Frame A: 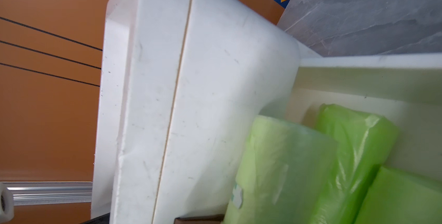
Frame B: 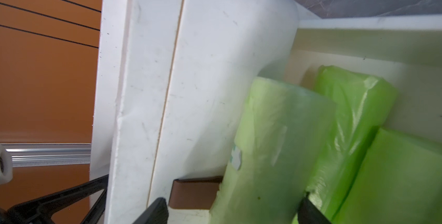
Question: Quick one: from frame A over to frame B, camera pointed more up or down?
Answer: down

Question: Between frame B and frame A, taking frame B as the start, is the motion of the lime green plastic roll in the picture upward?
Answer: no

